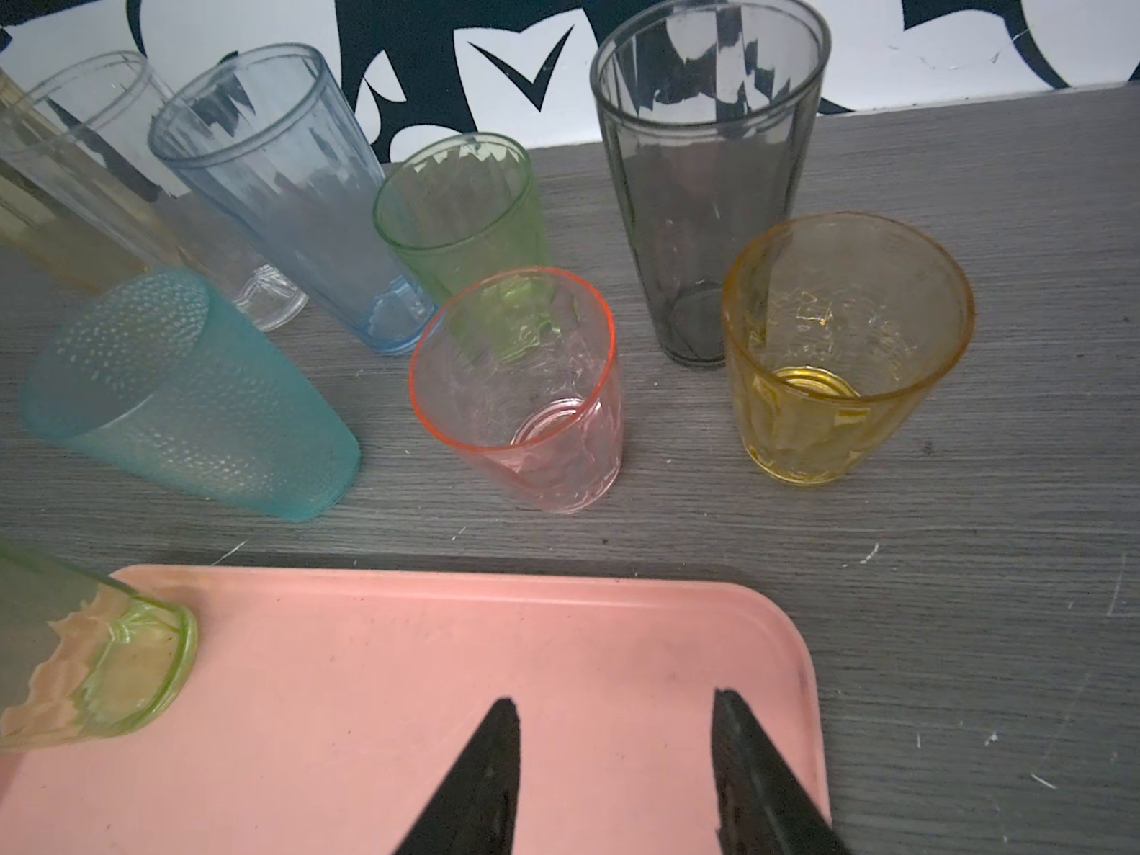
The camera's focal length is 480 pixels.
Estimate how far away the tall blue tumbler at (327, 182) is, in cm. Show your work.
Actual span ≈ 7.2 cm
Edge pixels: (264, 252), (366, 141)
Span in pixels = √((366 - 264)² + (252 - 141)²) = 151 px
Depth = focal length · actual span / span in pixels = 480 · 7.2 / 151 = 22.9 cm
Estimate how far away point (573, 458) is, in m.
0.19
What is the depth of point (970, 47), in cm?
34.9
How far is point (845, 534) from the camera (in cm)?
22.5
